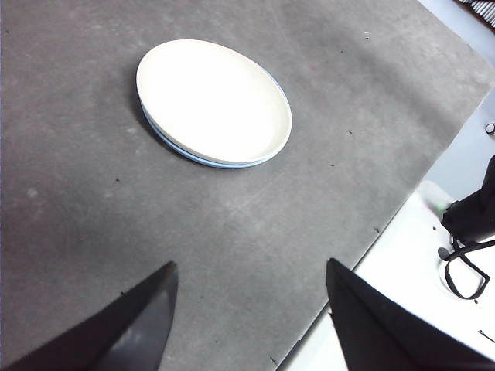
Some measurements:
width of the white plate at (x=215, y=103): 20.6 cm.
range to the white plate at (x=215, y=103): 47.7 cm.
